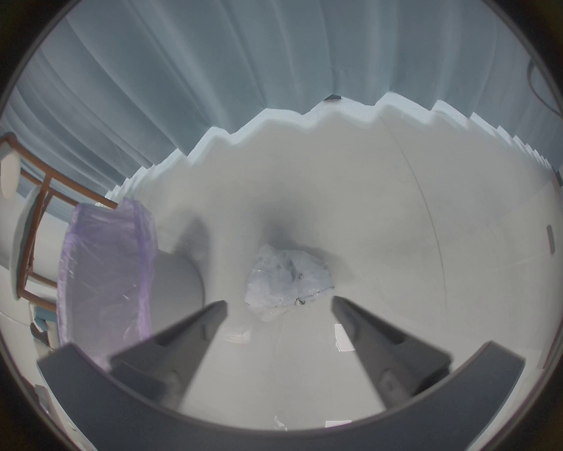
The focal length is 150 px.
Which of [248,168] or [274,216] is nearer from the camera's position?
[274,216]

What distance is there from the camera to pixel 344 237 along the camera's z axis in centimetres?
24.3

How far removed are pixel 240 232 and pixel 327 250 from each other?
0.561 feet

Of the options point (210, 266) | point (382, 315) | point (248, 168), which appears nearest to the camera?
point (382, 315)

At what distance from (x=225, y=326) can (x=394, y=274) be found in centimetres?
30.6

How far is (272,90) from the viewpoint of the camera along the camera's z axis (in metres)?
0.33

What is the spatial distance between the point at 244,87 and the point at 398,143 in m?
0.43

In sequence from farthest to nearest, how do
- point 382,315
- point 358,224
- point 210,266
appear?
point 210,266, point 358,224, point 382,315

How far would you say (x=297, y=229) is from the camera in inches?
10.65

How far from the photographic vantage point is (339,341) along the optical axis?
0.19 m

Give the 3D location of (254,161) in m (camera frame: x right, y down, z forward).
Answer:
(-0.067, -0.163, 0.366)

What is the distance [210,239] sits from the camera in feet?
1.03

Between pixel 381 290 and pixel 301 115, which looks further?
pixel 301 115

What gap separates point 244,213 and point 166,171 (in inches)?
17.87

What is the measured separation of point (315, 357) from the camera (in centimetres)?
18.6

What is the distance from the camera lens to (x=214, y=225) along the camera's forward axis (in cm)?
32.6

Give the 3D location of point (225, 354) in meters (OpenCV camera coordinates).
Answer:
(-0.103, 0.238, 0.218)

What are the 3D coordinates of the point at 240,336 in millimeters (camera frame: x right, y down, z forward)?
(-70, 196, 226)

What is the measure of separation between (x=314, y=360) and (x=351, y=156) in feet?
1.29

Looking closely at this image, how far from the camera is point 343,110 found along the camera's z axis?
1.185 ft

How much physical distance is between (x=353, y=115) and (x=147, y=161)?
75.0cm

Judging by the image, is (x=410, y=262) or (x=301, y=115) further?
(x=301, y=115)

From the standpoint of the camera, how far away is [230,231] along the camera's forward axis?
308 mm
